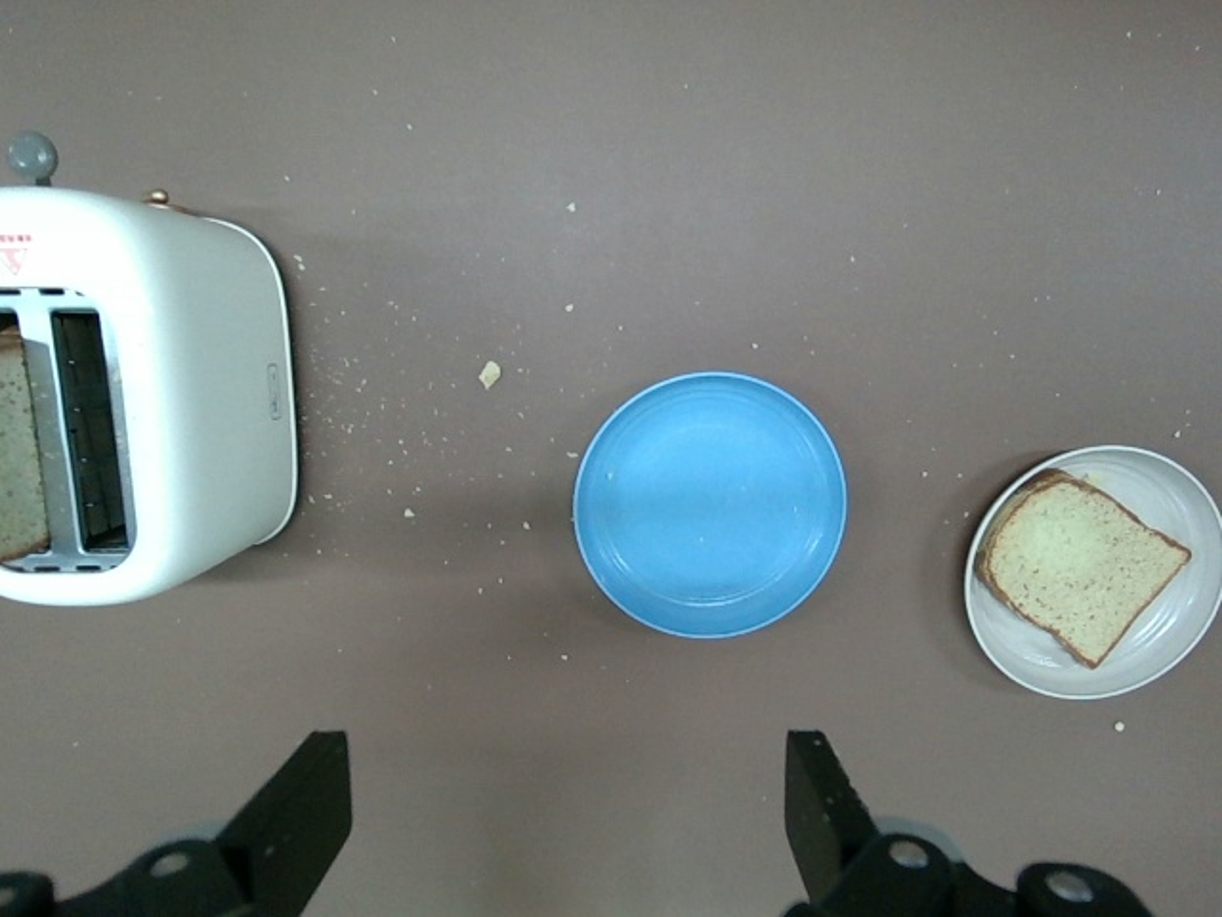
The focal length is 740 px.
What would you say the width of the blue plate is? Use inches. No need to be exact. 8
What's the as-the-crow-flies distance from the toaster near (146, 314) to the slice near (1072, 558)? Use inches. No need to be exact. 25
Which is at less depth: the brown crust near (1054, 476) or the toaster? toaster
